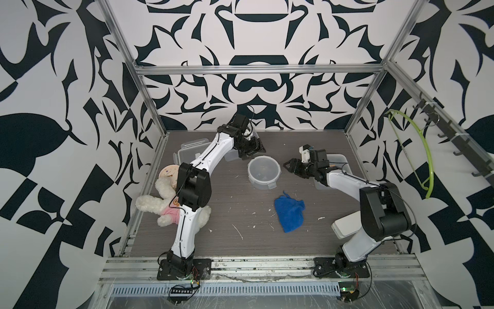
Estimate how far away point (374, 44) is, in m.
0.884
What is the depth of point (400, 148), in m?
0.815
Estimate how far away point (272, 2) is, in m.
0.754
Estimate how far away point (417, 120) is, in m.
0.777
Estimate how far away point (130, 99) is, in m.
0.965
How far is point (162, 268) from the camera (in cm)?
74.7
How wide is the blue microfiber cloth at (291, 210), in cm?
12.7
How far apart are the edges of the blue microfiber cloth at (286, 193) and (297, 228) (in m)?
0.164
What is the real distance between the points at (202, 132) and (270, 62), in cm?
58.6
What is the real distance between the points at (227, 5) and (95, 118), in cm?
65.7
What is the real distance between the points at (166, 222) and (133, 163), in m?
0.377
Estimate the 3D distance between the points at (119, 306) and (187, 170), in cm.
57.3
